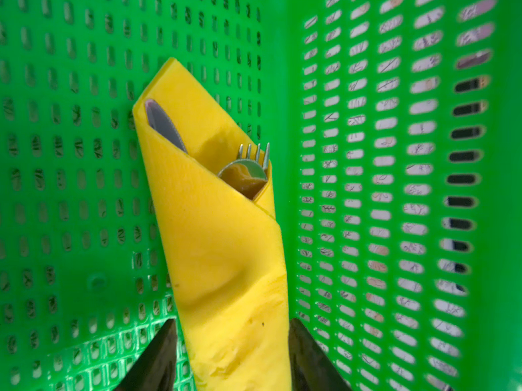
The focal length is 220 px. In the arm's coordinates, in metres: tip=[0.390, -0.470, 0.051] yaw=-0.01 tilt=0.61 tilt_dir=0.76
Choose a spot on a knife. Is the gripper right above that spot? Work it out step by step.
Knife: at (164, 126)
Where the gripper would land: (226, 324)
Offset right in the image ≈ -0.024 m
Offset up in the image ≈ 0.080 m
Image right, in the arm's axes = (cos(yaw), sin(yaw)) = (cos(-0.01), sin(-0.01)) = (1.000, -0.010)
Image up, in the arm's axes = (-sin(yaw), cos(yaw)) = (0.010, 1.000)
Move = offset right × image right + offset up × image up = -0.024 × (1.000, -0.010) + 0.080 × (0.010, 1.000) = (-0.023, 0.080) m
Target = tip + move = (0.390, -0.470) + (-0.023, 0.080) = (0.367, -0.390) m
Distance to move = √((-0.023)² + 0.080²) = 0.083 m
Lined up (within 0.02 m)? 0.083 ≥ 0.02, so no
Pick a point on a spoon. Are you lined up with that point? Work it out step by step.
Spoon: at (244, 167)
Where the gripper would land: (226, 324)
Offset right in the image ≈ 0.012 m
Offset up in the image ≈ 0.065 m
Image right, in the arm's axes = (cos(yaw), sin(yaw)) = (cos(-0.01), sin(-0.01)) = (1.000, -0.010)
Image up, in the arm's axes = (-sin(yaw), cos(yaw)) = (0.010, 1.000)
Move = offset right × image right + offset up × image up = 0.012 × (1.000, -0.010) + 0.065 × (0.010, 1.000) = (0.013, 0.065) m
Target = tip + move = (0.390, -0.470) + (0.013, 0.065) = (0.403, -0.405) m
Distance to move = √(0.013² + 0.065²) = 0.066 m
Lined up (within 0.02 m)? 0.066 ≥ 0.02, so no
